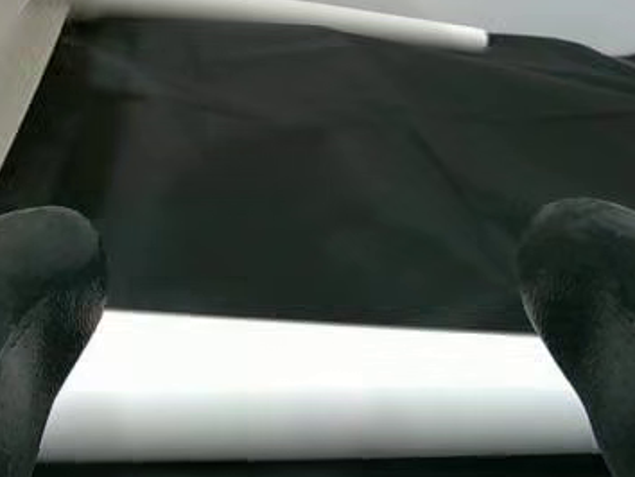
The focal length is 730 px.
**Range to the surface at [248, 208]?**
around 11.9 inches

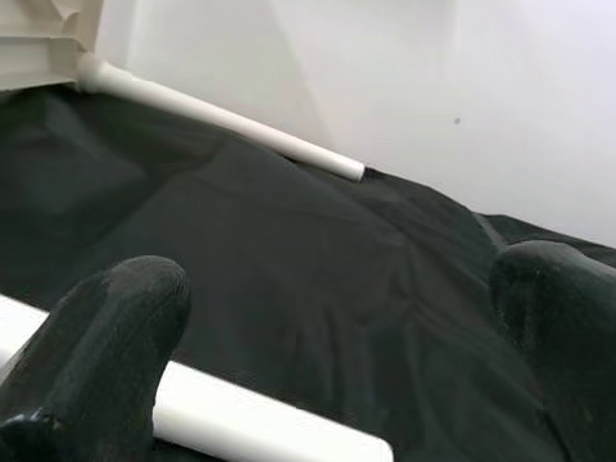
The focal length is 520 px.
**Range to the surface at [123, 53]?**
around 28.0 inches

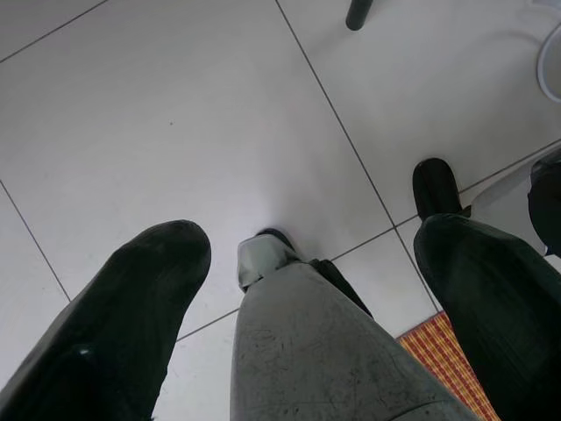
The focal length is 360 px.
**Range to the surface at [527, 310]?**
around 2.4 inches

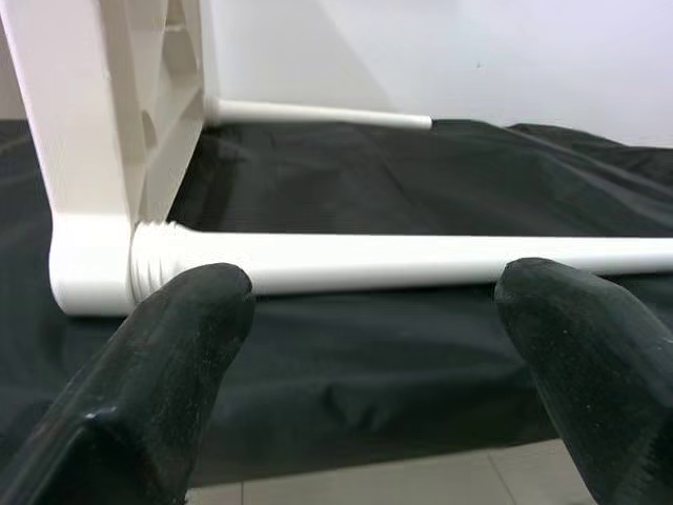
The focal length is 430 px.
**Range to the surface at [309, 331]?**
around 8.5 inches

